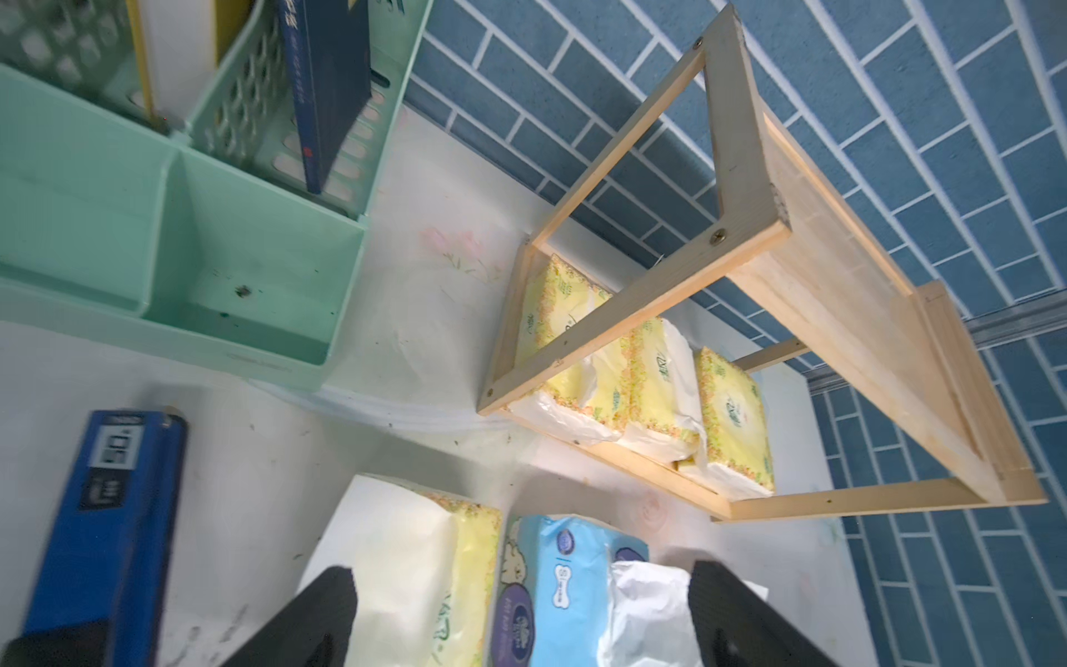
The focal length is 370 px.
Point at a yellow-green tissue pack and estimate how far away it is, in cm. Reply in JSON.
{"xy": [731, 466], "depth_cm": 34.3}
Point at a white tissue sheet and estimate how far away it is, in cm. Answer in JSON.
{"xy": [390, 531], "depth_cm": 19.3}
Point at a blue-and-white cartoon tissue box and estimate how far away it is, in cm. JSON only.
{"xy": [561, 552], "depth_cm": 24.6}
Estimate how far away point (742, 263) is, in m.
0.139
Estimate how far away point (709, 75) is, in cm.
20.0
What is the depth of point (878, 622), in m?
0.564
